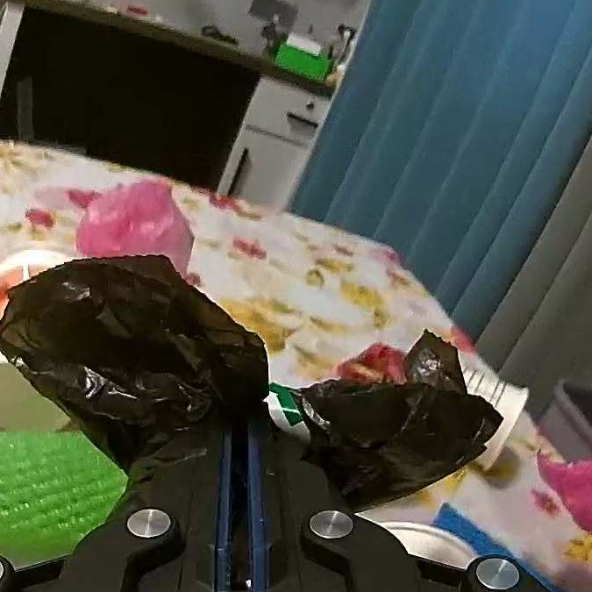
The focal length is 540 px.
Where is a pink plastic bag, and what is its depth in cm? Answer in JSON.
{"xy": [131, 219], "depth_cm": 32.5}
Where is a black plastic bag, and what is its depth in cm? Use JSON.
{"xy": [122, 342], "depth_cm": 10.0}
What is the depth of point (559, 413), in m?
0.429
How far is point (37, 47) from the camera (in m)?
1.446
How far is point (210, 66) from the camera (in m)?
1.431
